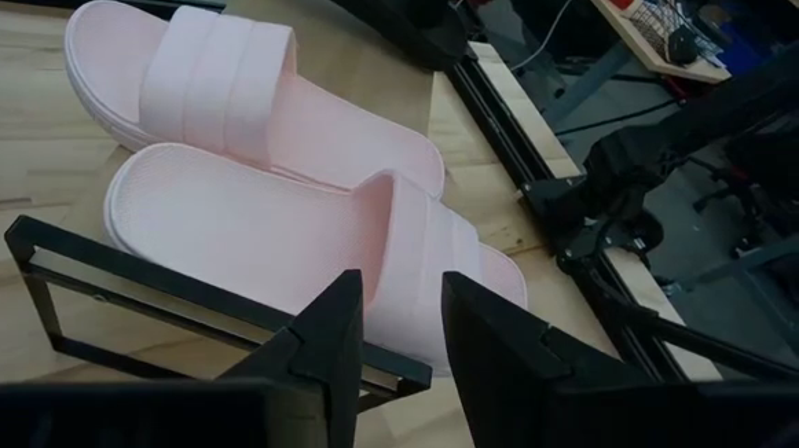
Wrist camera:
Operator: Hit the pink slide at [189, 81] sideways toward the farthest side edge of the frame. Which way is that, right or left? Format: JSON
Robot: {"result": "right"}
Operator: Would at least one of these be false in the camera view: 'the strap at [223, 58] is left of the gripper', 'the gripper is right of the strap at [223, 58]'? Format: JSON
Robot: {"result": "no"}
